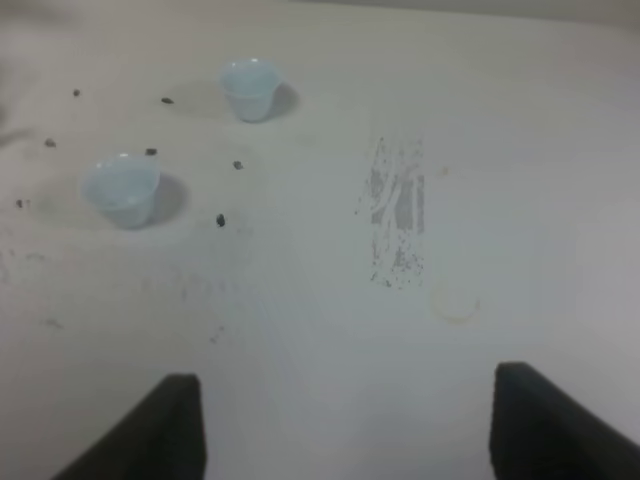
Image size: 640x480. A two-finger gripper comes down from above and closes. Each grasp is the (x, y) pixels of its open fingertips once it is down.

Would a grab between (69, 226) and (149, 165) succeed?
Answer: Yes

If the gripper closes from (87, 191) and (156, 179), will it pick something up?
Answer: No

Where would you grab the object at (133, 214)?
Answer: [[71, 196], [180, 198]]

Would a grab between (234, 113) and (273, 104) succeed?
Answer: No

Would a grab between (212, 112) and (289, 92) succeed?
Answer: Yes

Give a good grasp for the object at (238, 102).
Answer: [[209, 99], [291, 97]]

